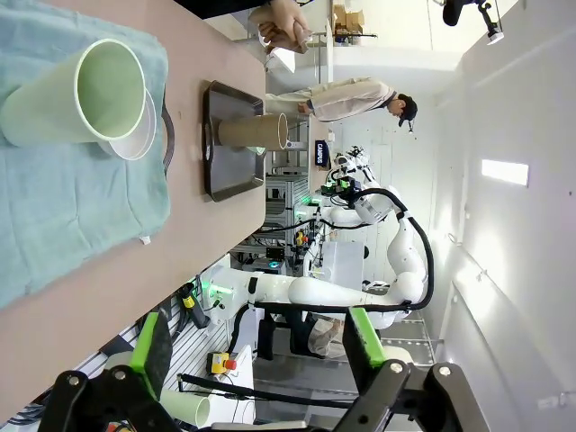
What is the distance between the camera and the spot at (467, 248)? Use a full sentence.
From where the picture was taken, the spot at (467, 248) is about 3.32 m away.
Camera-to-spot at (388, 154) range? Use a full sentence.
The range from the camera to the spot at (388, 154) is 4.72 m.
depth from camera for the spot at (199, 176)
Use a full sentence.
The depth of the spot at (199, 176) is 0.72 m.
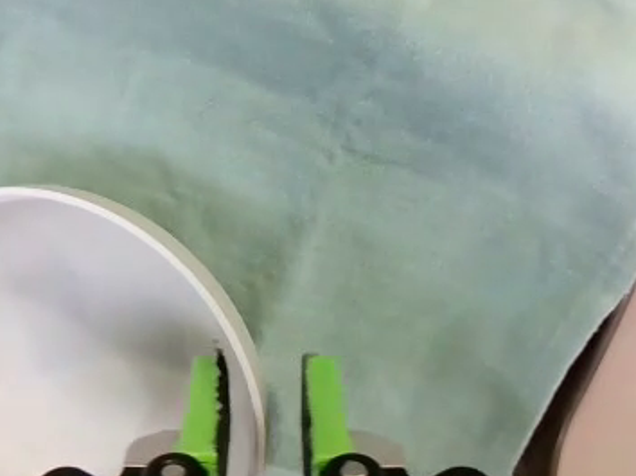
What is the distance between the camera and the spot at (577, 354)? Use a full sentence.
From where the picture was taken, the spot at (577, 354) is about 0.16 m away.
Camera-to-spot at (135, 110) range? Use a full sentence.
The range from the camera to the spot at (135, 110) is 0.18 m.
depth from camera for the spot at (20, 52)
Use a full sentence.
The depth of the spot at (20, 52) is 0.18 m.
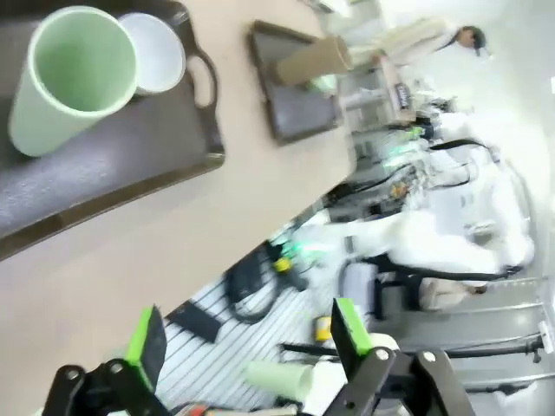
What is the distance between the camera and the spot at (338, 124)? Use a full sentence.
From where the picture was taken, the spot at (338, 124) is about 0.91 m away.
Camera-to-spot at (225, 178) range? Use a full sentence.
The range from the camera to the spot at (225, 178) is 0.52 m.
depth from camera for the spot at (261, 185)
Use a full sentence.
The depth of the spot at (261, 185) is 0.61 m.
